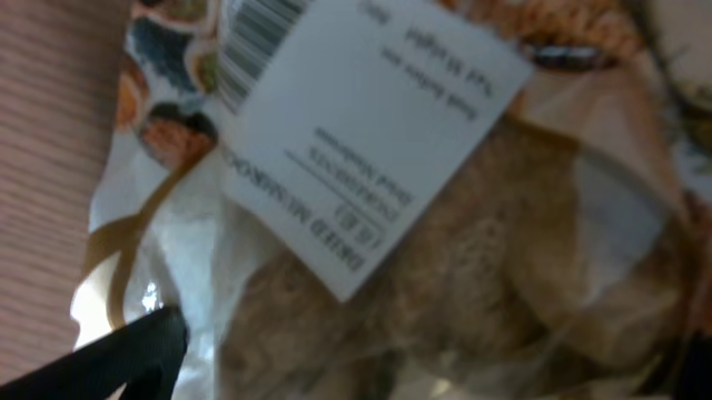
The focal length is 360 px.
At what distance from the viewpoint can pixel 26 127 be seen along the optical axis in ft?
0.291

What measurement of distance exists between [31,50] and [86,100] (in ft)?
0.048

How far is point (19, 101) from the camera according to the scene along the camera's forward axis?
0.284ft

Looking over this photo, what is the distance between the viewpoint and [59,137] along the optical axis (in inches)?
3.51

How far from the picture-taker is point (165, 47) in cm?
8.0

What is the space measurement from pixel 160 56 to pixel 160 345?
0.217 feet

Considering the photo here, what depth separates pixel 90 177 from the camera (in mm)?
93

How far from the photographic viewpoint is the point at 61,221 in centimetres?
9.7

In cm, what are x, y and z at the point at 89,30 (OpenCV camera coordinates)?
(-6.1, -3.8, 8.0)

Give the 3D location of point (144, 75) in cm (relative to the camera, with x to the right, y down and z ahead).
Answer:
(-4.9, -2.9, 8.2)

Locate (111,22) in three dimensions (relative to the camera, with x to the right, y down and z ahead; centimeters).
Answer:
(-5.5, -4.0, 8.0)

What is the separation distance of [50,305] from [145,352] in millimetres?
54

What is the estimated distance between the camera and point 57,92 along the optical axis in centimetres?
8.5

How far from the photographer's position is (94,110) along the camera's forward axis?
0.284 ft

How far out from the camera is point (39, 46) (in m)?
0.082

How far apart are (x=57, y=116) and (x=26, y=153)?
15 mm
